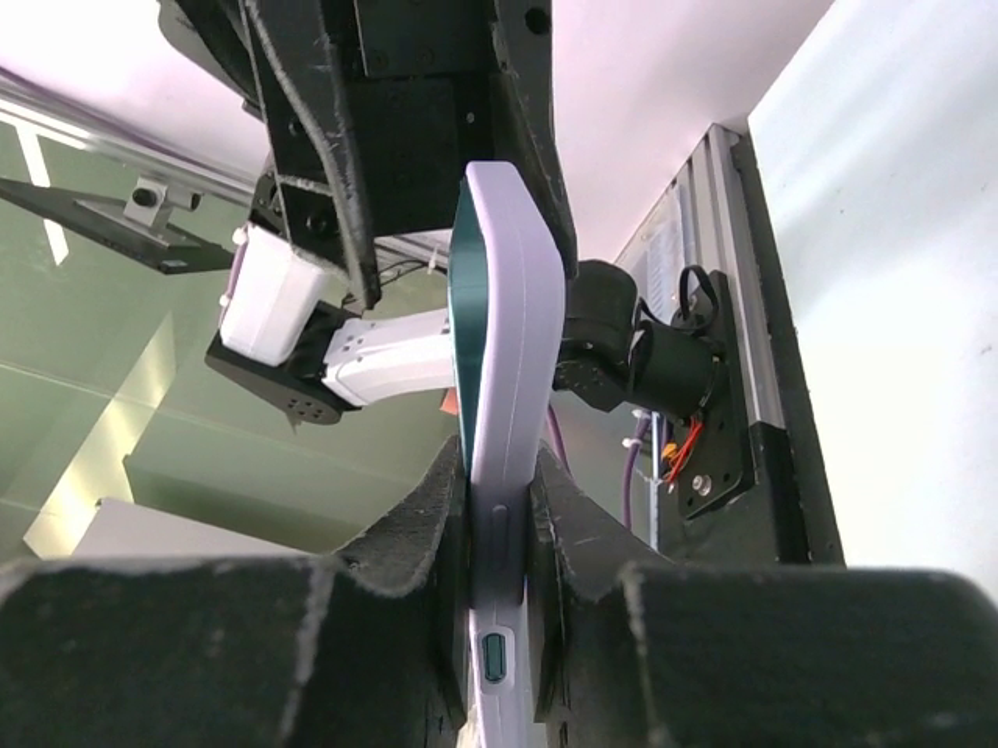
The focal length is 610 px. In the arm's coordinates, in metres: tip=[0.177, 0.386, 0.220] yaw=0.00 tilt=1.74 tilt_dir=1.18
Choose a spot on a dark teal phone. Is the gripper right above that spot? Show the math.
Dark teal phone: pixel (463, 312)
Spot straight below the gripper: right of the picture
Offset right in the picture ≈ 0.040 m, ignoring height (the point only appears left of the landing spot because of the viewpoint)
Offset up in the picture ≈ -0.029 m
Picture right, in the arm's axes = (cos(yaw), sin(yaw)) = (cos(0.00), sin(0.00)) = (1.000, 0.000)
Picture up, in the arm's axes = (-sin(yaw), cos(yaw)) = (0.000, 1.000)
Move = offset right × picture right + offset up × picture up = 0.040 × (1.000, 0.000) + (-0.029) × (0.000, 1.000) = (0.040, -0.029) m
Target = tip + move = (0.177, 0.386) + (0.040, -0.029) = (0.217, 0.357) m
Distance to move = √(0.040² + (-0.029)²) = 0.049 m
Lined up (within 0.02 m)? 0.049 ≥ 0.02, so no
